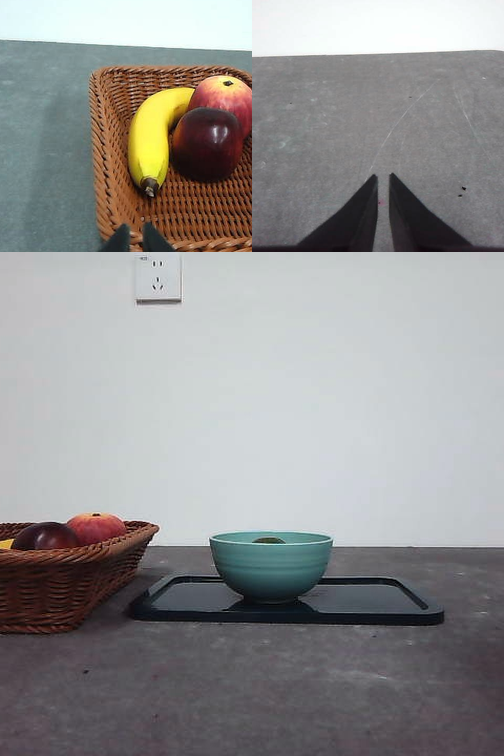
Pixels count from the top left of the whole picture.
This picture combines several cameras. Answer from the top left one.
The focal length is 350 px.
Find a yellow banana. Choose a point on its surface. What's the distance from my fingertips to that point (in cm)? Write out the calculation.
Where the fingertips would meet: pixel (139, 233), depth ≈ 12.3 cm
Yellow banana: pixel (151, 138), depth ≈ 31.4 cm
Forward = object depth - fingertip depth = 31.4 - 12.3 = 19.1 cm
Right of the fingertips ≈ 1.2 cm
Down from the fingertips ≈ -4.0 cm
Distance = √(forward² + right² + down²) = √(19.1² + 1.2² + (-4.0)²) = 19.6 cm
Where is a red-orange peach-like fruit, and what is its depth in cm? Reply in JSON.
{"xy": [227, 97], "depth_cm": 33.9}
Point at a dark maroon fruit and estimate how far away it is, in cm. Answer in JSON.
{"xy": [206, 142], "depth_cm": 29.6}
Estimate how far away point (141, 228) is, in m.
0.268
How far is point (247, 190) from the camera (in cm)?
31.7
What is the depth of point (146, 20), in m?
0.678
